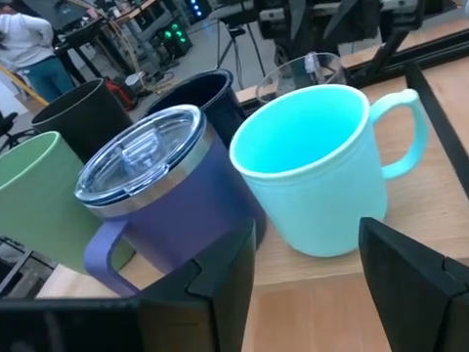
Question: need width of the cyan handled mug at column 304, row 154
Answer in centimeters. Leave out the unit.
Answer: 11.1

